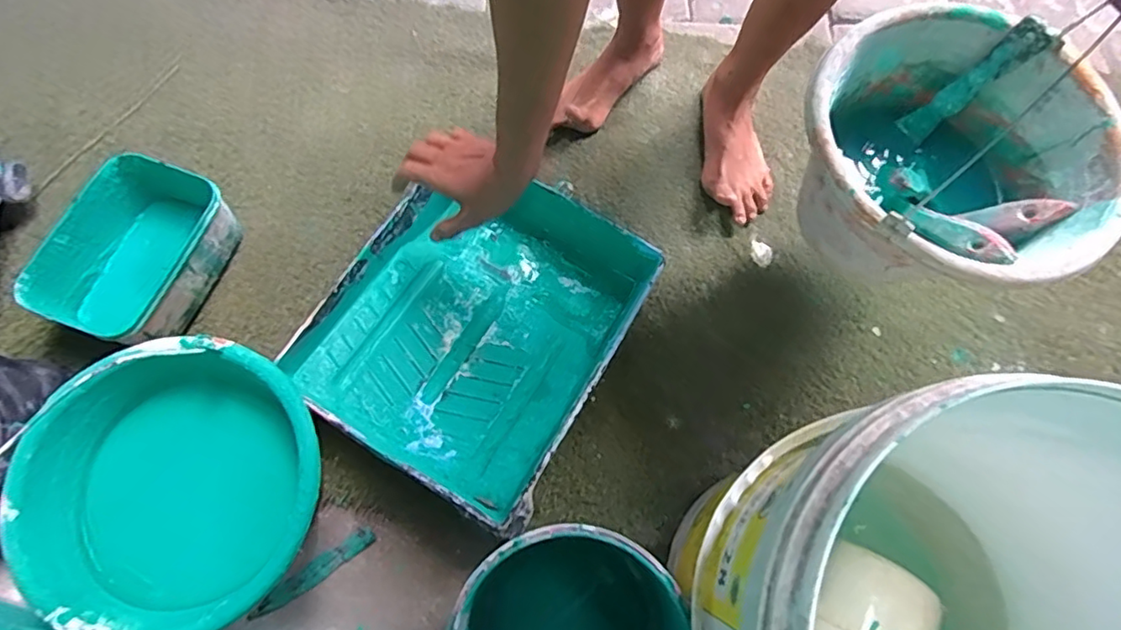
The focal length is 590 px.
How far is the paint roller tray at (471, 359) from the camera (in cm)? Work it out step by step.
Edge pixels: (566, 194), (389, 463)
True span ≈ 36.2 cm
Span in pixels = √((566 - 389)² + (463 - 194)²) = 322 px
Depth = focal length × true span / span in pixels = 590 × 36.2 / 322 = 66.3 cm
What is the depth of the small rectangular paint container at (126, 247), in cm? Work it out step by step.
Edge pixels: (185, 170), (82, 333)
True span ≈ 21.4 cm
Span in pixels = √((185 - 82)² + (333 - 170)²) = 193 px
Depth = focal length × true span / span in pixels = 590 × 21.4 / 193 = 65.4 cm
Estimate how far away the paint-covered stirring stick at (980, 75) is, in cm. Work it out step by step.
Edge pixels: (901, 132), (1047, 27)
True span ≈ 16.4 cm
Span in pixels = √((1047 - 901)² + (132 - 27)²) = 180 px
Depth = focal length × true span / span in pixels = 590 × 16.4 / 180 = 53.8 cm
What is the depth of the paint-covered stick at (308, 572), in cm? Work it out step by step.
Edge pixels: (248, 619), (372, 531)
True span ≈ 15.7 cm
Span in pixels = √((372 - 248)² + (619 - 531)²) = 152 px
Depth = focal length × true span / span in pixels = 590 × 15.7 / 152 = 60.9 cm
